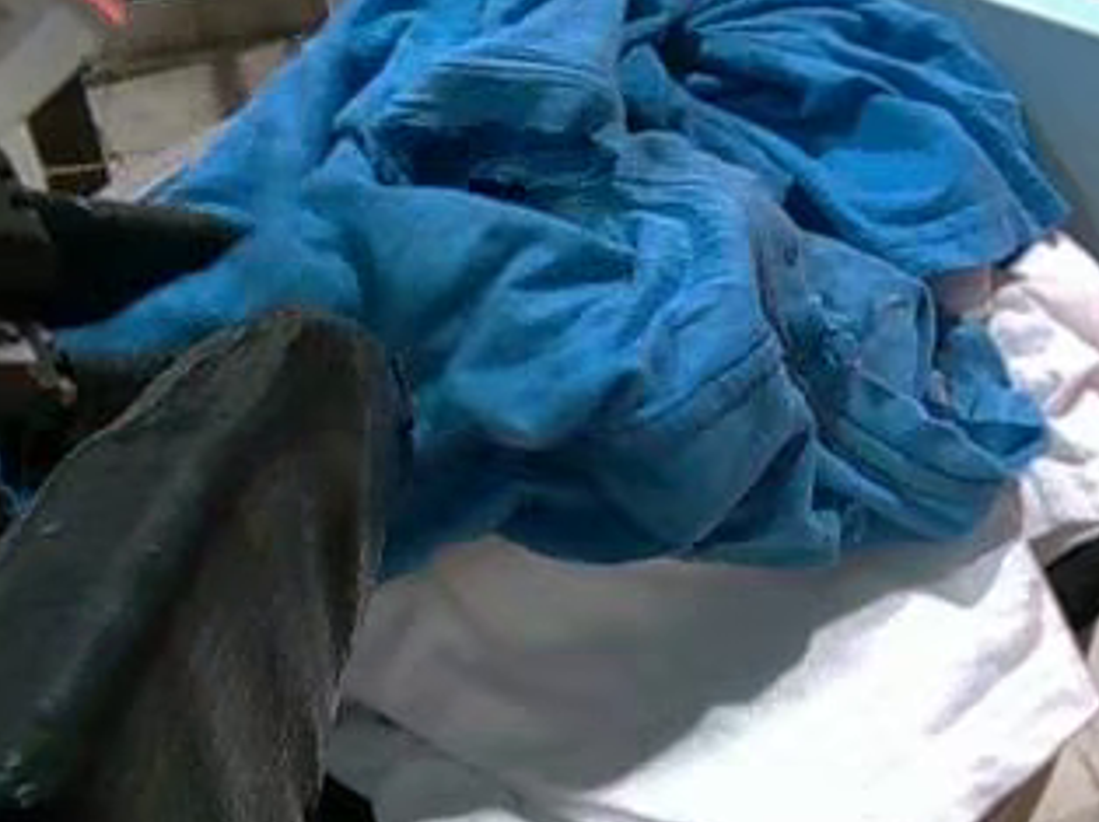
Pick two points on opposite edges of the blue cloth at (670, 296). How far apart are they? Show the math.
Physical size ≈ 21.6 cm
Edge pixels: (307, 48), (985, 512)
Size in the image = sqrt((985 - 307)^2 + (512 - 48)^2) = 822 px
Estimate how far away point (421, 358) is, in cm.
31.5
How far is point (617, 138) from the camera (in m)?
0.343
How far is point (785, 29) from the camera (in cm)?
43.9
